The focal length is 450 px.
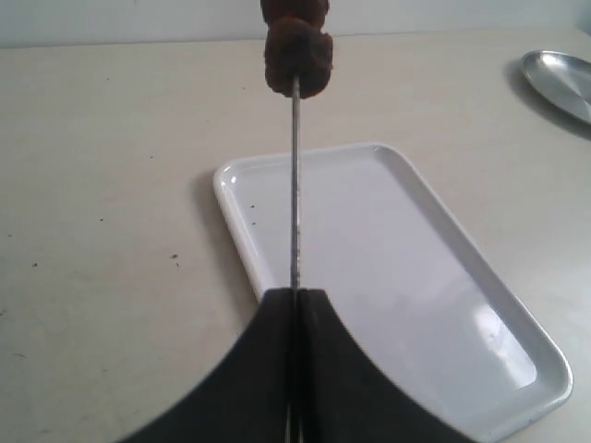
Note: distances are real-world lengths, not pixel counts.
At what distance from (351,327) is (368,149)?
0.615 ft

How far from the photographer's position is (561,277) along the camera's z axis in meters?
0.383

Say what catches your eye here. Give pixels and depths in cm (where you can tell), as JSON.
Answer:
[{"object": "date", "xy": [299, 59], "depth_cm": 12.6}, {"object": "skewer", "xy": [295, 195]}, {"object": "tray", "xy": [434, 277], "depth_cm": 35.1}, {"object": "dish", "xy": [564, 79], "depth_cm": 64.6}]

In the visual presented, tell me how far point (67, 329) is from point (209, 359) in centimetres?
8.3

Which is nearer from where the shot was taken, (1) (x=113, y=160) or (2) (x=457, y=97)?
(1) (x=113, y=160)

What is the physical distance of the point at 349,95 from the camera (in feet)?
1.655

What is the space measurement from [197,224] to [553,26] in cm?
75.2

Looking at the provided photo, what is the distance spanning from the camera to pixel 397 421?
64 millimetres

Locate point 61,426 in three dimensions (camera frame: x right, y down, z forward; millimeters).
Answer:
(-118, 115, 233)

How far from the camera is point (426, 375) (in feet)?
0.967

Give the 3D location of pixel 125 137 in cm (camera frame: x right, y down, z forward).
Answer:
(-14.2, -5.4, 38.5)

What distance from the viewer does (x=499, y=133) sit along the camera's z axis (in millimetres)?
515

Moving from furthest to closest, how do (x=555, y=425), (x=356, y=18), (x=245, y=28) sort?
(x=356, y=18) → (x=245, y=28) → (x=555, y=425)

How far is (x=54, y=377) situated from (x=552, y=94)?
2.080 ft

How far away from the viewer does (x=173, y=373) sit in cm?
26.3

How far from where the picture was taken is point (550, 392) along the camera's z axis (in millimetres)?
304

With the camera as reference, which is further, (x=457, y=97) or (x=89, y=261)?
(x=457, y=97)

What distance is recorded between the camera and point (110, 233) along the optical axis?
317mm
